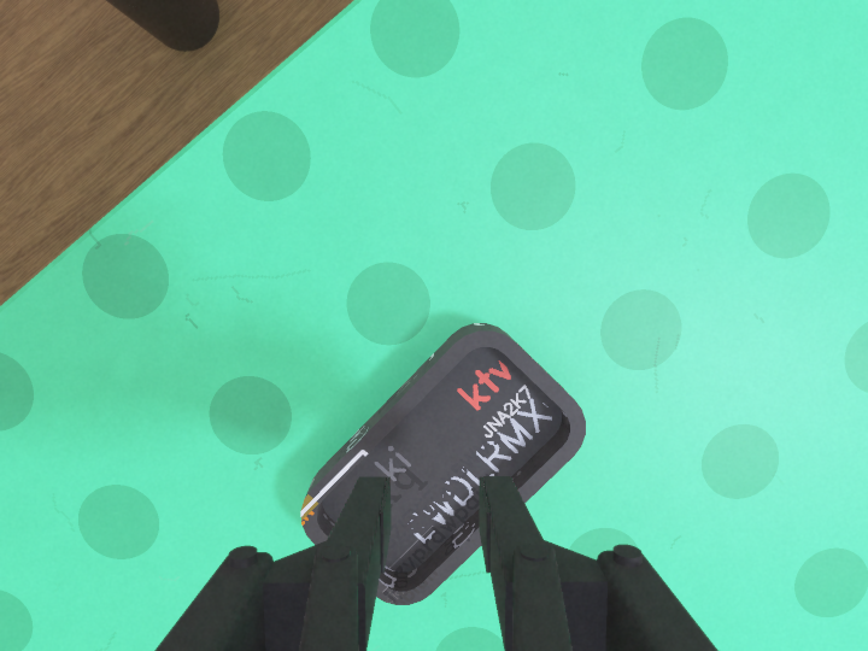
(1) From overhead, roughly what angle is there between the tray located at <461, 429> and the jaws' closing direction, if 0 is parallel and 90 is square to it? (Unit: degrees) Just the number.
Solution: 46
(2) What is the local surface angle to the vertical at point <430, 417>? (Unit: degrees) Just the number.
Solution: 90
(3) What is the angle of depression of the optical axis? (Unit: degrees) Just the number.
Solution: 81
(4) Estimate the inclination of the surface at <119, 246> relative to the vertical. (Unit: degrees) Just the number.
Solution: 90
